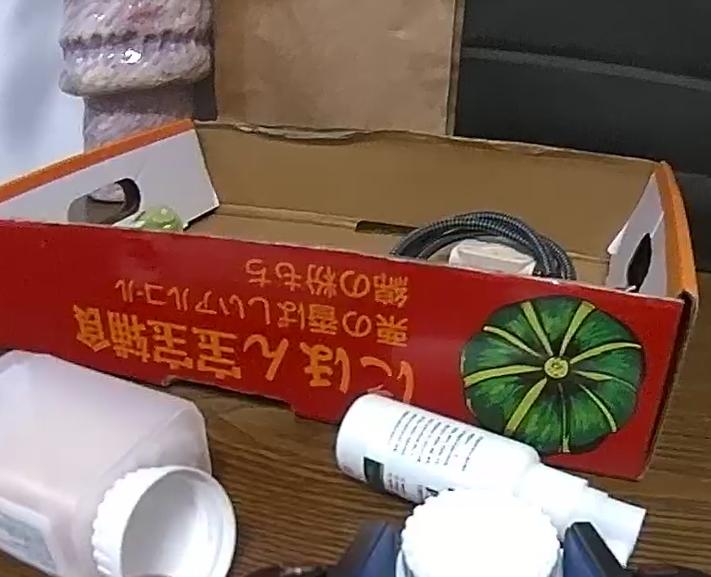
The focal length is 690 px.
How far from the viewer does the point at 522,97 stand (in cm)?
42.4

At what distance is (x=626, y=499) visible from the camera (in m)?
0.212

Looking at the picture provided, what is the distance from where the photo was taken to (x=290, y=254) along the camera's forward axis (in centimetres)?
23.2

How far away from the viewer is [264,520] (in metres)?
0.208

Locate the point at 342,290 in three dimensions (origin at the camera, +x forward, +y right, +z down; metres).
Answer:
(0.230, -0.004, 0.001)

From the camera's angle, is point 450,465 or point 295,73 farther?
point 295,73

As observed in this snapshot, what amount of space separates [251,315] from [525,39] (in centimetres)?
27.5

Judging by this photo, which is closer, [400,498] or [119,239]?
[400,498]

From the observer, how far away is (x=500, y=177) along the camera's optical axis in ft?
1.392

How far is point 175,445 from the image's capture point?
0.632 ft

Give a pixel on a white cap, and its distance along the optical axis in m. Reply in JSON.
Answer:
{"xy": [478, 562], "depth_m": 0.127}

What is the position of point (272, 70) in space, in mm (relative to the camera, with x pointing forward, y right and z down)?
(526, -69, -172)

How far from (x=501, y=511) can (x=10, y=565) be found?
15.6 centimetres

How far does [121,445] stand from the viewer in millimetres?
185

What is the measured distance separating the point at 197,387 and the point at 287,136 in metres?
0.238

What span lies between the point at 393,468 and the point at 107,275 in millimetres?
142

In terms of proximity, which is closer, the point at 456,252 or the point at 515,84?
the point at 456,252

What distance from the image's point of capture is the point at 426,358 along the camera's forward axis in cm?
22.9
